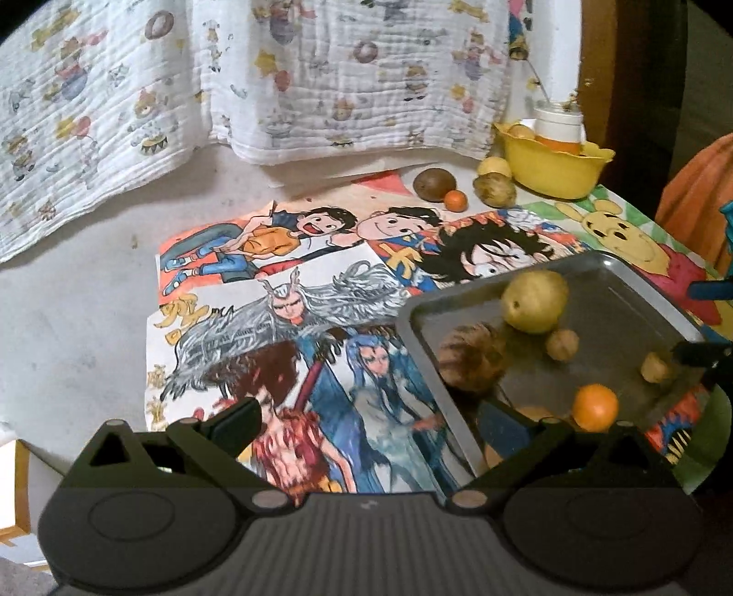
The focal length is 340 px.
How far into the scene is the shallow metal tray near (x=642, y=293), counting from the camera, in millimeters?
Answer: Somewhere near 301 millimeters.
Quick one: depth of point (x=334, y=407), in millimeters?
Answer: 230 millimeters or so.
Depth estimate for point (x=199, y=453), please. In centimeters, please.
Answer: Roughly 7.4 centimeters.
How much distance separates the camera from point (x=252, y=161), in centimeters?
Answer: Depth: 34.1 centimeters.
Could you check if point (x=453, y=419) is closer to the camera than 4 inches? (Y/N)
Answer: N
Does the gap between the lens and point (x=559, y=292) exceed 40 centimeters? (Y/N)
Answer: N
